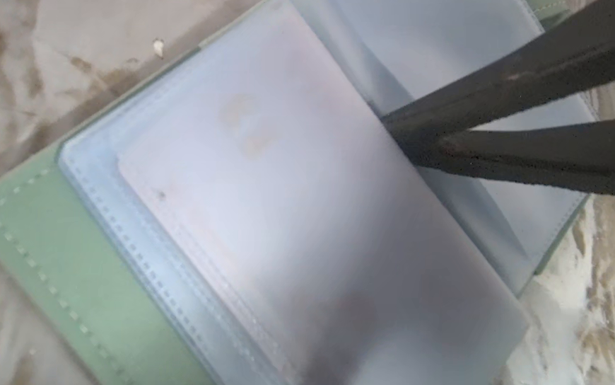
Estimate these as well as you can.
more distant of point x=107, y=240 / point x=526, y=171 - Point x=526, y=171.
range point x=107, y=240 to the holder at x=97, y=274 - 6 millimeters.
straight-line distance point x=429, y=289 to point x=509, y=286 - 31 millimeters.
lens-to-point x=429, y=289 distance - 117 millimeters.
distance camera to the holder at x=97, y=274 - 88 millimeters.
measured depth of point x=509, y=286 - 135 millimeters.
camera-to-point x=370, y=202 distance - 114 millimeters.
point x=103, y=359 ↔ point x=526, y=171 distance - 103 millimeters.
